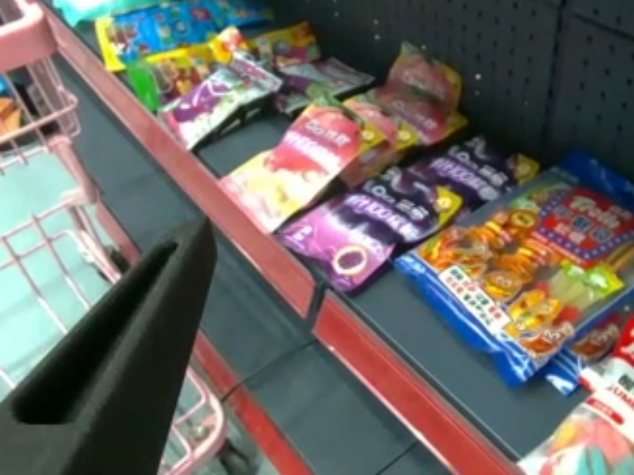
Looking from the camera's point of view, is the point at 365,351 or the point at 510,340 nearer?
the point at 510,340

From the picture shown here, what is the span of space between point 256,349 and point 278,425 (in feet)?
0.495

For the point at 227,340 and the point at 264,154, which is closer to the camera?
the point at 264,154

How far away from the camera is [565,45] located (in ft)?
1.958

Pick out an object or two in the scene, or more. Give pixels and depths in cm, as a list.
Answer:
- candy bags [545,262]: 52.1 cm

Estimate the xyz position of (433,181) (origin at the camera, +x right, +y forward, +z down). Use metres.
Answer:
(0.122, 0.654, -0.057)

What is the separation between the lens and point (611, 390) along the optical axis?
43.0cm

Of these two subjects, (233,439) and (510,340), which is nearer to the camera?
(510,340)

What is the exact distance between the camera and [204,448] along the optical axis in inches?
36.64

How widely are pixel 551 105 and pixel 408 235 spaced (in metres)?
0.212

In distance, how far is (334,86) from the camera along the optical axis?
0.839m

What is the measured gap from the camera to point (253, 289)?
117.1 centimetres

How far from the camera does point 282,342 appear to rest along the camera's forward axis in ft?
3.519

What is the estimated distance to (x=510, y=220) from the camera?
566 millimetres

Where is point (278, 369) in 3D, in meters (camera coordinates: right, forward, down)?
(-0.057, 1.034, 0.212)

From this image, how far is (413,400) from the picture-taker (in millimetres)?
499

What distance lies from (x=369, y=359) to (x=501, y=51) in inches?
14.30

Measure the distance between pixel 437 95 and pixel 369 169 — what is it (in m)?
0.159
